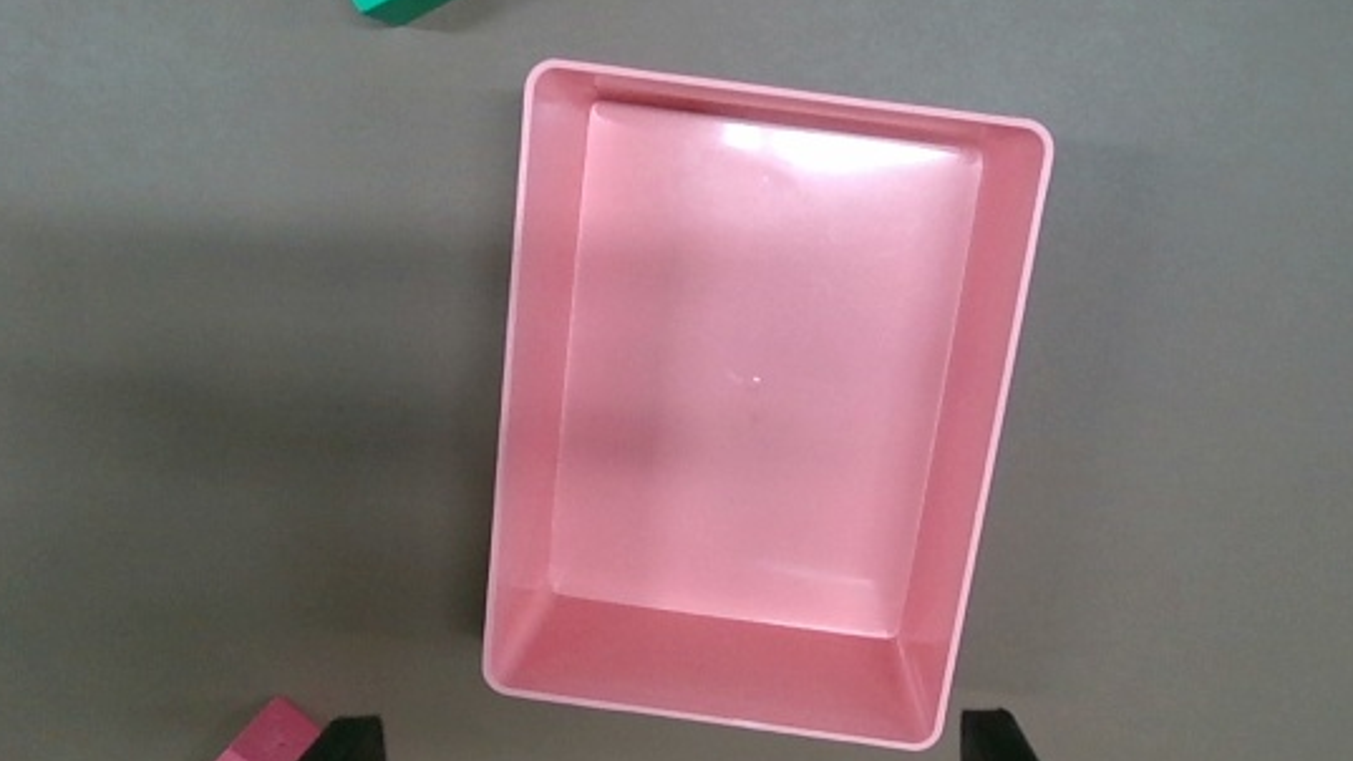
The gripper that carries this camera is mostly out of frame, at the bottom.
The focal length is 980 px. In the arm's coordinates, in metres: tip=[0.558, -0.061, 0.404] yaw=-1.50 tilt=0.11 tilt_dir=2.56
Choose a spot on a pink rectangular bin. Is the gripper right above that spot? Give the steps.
Pink rectangular bin: pixel (769, 286)
Where the gripper would land: (761, 329)
Gap right in the image ≈ 0.005 m
Gap up in the image ≈ 0.026 m
Image right, in the arm's axes = (cos(yaw), sin(yaw)) = (cos(-1.50), sin(-1.50)) = (0.071, -0.997)
Image up, in the arm's axes = (-sin(yaw), cos(yaw)) = (0.997, 0.071)
Move = gap right × image right + gap up × image up = 0.005 × (0.071, -0.997) + 0.026 × (0.997, 0.071) = (0.026, -0.003) m
Target = tip + move = (0.558, -0.061) + (0.026, -0.003) = (0.584, -0.064) m
Length of the move = √(0.026² + (-0.003)²) = 0.026 m
Lined up (within 0.02 m)? 0.026 ≥ 0.02, so no
